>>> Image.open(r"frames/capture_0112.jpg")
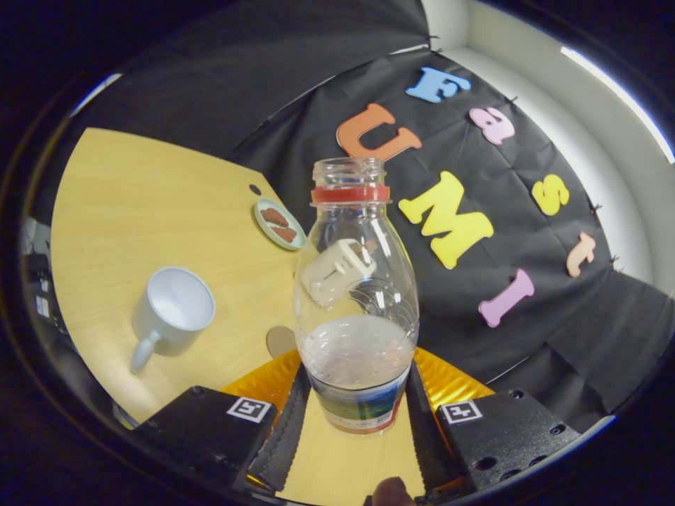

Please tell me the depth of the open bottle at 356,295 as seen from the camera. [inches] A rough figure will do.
3 inches.
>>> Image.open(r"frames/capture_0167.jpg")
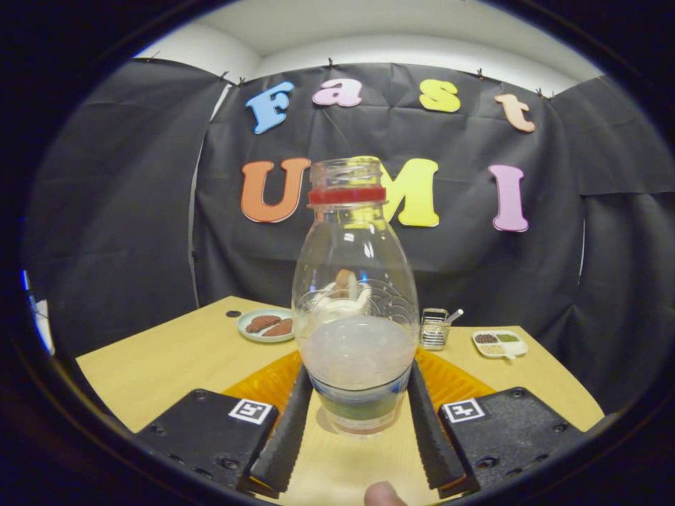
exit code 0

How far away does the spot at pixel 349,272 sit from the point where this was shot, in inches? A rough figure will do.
3 inches.
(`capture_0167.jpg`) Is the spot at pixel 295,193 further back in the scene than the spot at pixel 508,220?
Yes.
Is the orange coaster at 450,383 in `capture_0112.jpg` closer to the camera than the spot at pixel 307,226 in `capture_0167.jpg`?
Yes.
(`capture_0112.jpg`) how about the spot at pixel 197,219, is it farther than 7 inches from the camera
Yes.
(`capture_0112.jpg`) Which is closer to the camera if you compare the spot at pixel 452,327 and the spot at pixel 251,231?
The spot at pixel 251,231.
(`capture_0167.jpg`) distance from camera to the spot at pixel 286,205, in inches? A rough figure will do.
35 inches.
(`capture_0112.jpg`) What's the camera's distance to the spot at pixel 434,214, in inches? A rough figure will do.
33 inches.
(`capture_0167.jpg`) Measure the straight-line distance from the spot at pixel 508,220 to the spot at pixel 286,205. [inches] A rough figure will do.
34 inches.
